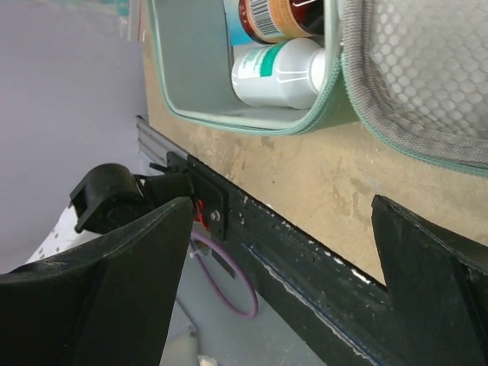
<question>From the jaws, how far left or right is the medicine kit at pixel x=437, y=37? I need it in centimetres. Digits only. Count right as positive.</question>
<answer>4.7</answer>
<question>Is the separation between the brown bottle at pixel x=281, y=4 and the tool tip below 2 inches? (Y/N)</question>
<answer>N.</answer>
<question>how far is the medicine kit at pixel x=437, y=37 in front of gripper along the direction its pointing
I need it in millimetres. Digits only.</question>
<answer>12</answer>
